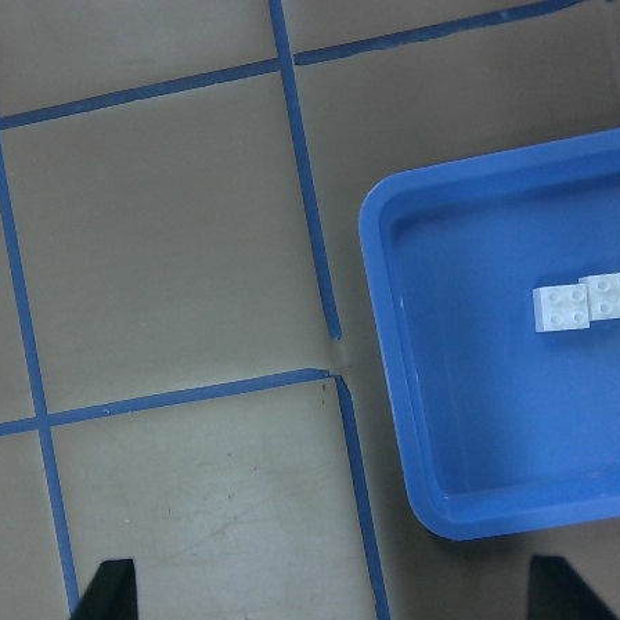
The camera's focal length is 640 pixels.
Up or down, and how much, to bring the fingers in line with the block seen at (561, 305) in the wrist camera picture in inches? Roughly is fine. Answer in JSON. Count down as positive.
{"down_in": -2}
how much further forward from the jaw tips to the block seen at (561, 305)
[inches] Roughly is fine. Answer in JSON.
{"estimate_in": 12}
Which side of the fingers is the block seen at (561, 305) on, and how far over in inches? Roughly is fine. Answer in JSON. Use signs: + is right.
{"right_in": 7}
